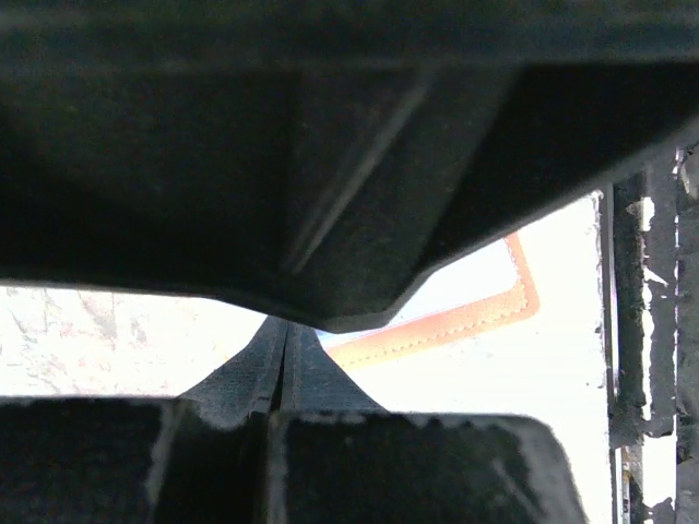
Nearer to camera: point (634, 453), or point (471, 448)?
point (471, 448)

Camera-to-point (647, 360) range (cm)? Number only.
16.0

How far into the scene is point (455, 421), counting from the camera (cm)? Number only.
3.4

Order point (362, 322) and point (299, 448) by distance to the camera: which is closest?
point (299, 448)

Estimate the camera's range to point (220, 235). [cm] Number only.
5.9

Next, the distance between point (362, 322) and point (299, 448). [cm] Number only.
5.7

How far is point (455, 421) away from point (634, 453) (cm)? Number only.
17.5

